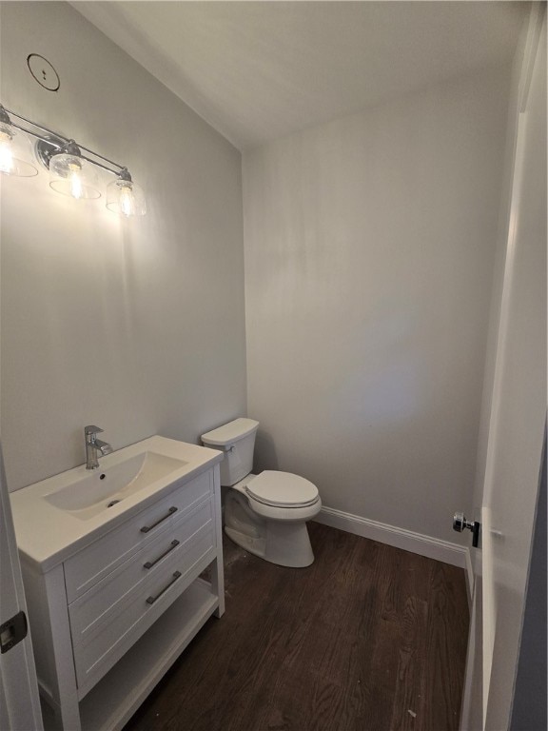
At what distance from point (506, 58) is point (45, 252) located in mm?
2145

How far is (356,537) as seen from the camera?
208 centimetres

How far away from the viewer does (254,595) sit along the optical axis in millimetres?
1645

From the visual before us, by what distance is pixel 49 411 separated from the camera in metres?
1.19

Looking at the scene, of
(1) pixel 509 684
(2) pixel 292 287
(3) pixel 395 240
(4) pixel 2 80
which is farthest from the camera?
(2) pixel 292 287

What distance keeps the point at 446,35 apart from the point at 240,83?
0.92m

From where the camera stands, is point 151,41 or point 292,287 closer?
point 151,41

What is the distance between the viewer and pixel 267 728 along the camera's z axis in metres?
1.10

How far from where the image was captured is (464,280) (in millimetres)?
1624

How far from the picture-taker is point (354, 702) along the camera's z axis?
3.86ft

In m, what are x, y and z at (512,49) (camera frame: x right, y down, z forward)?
(1.04, -1.37, 1.35)

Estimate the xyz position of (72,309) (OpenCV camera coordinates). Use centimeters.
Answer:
(-81, -22, 125)

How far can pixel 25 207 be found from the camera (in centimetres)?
109

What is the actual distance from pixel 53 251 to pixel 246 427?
1388 millimetres

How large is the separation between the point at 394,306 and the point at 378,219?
1.67ft

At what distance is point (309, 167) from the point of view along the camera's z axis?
193cm

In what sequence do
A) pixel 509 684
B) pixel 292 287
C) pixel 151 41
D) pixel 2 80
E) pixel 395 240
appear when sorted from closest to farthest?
pixel 509 684, pixel 2 80, pixel 151 41, pixel 395 240, pixel 292 287

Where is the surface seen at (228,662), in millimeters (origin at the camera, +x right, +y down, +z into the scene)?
(-191, 1256, 1313)

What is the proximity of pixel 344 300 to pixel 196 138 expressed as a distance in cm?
126

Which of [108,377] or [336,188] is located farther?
[336,188]

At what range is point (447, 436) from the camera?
1.76 metres

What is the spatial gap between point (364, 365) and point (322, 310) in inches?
17.5

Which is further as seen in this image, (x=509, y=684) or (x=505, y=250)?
(x=505, y=250)
